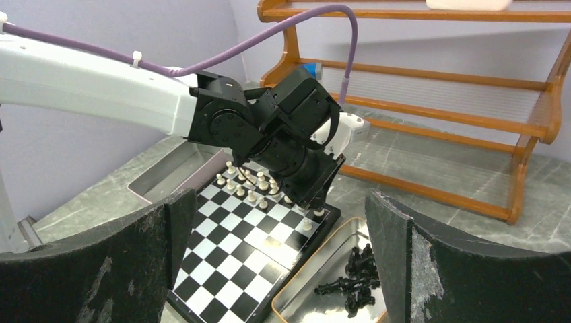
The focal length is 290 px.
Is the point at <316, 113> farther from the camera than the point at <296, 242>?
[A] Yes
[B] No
B
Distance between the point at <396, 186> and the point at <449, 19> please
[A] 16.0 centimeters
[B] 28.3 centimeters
B
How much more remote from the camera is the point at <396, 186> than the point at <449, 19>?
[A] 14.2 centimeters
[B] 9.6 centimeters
A
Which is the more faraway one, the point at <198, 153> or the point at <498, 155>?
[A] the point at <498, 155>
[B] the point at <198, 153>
B
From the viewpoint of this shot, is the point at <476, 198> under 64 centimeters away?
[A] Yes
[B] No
A
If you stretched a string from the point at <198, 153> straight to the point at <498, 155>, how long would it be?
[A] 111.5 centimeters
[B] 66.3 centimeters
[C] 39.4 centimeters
B
